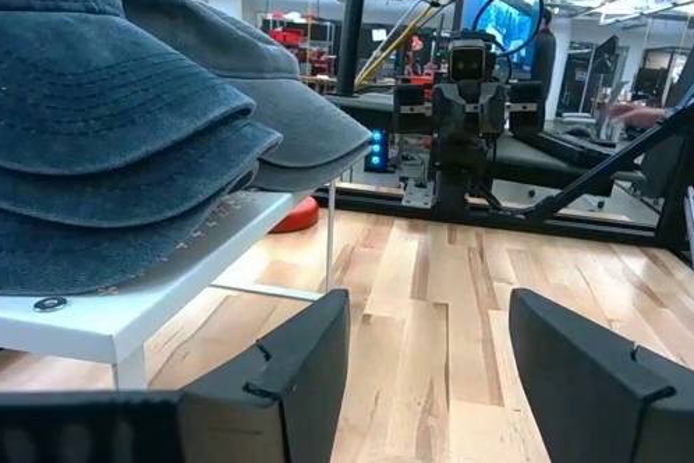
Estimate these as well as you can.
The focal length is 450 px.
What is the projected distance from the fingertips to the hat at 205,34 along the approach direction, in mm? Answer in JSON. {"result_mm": 197}
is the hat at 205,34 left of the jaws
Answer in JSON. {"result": true}
